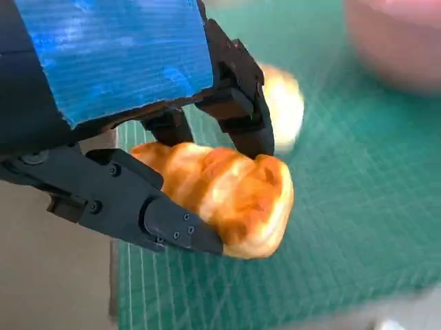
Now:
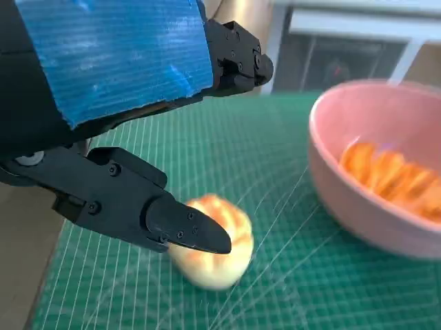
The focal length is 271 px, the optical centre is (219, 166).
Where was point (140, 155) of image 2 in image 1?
hidden
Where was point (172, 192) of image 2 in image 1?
hidden
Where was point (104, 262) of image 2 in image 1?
hidden
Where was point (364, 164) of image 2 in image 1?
out of view
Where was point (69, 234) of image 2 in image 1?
[128, 128]
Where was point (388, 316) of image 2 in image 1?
out of view
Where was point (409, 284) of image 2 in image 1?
out of view
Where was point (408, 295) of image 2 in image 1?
out of view
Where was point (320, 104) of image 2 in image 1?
out of view
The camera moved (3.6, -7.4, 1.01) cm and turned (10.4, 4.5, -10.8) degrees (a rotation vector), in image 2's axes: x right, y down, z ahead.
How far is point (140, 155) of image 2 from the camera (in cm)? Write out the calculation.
Match in image 1: hidden, so can't triangulate
Depth ≈ 34.3 cm
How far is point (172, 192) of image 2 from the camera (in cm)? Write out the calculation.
Match in image 1: hidden, so can't triangulate
Depth ≈ 30.3 cm
